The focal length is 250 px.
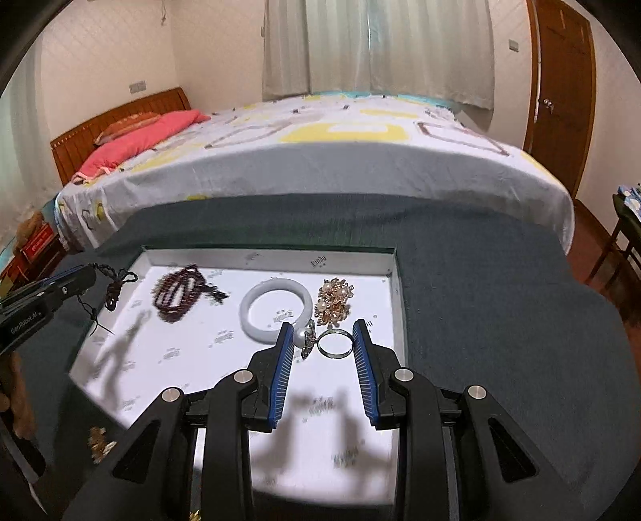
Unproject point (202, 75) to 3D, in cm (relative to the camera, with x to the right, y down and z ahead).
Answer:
(-103.7, -166.0, 143.1)

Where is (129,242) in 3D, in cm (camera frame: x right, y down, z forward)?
(-39.1, -5.3, 38.0)

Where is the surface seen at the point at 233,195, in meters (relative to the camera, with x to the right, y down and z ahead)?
(-0.188, -0.154, 0.477)

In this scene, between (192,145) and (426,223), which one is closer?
(426,223)

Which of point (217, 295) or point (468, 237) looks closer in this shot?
point (217, 295)

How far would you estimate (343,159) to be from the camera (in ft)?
1.307

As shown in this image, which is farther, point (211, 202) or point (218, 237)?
point (211, 202)

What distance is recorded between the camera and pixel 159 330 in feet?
0.708

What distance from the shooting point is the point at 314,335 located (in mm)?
133

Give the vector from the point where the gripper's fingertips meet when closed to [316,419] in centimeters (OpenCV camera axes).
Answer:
(-0.6, 7.1, 2.4)

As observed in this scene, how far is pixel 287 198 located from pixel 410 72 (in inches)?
60.03

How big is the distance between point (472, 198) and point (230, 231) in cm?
41.5

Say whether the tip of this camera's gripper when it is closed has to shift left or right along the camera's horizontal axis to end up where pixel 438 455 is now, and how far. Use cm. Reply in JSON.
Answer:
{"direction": "right", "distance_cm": 2.7}

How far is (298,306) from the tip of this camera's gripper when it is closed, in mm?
104

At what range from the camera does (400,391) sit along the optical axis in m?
0.070

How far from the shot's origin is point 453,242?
298mm

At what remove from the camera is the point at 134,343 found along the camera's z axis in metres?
0.203

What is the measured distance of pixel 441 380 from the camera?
0.544ft

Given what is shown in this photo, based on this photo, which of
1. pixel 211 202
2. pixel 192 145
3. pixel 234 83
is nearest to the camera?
pixel 211 202

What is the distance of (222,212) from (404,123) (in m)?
0.503

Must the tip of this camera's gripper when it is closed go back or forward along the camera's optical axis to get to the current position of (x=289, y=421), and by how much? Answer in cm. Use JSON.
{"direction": "forward", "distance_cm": 2.4}

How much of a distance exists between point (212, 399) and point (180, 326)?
19.5cm

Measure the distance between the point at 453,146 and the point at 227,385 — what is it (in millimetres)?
480

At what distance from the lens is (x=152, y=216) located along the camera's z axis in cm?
45.7

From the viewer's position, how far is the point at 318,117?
2.195 ft

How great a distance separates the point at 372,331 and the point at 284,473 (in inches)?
5.33

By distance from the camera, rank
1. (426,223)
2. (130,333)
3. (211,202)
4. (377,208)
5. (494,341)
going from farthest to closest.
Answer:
(211,202), (377,208), (426,223), (130,333), (494,341)
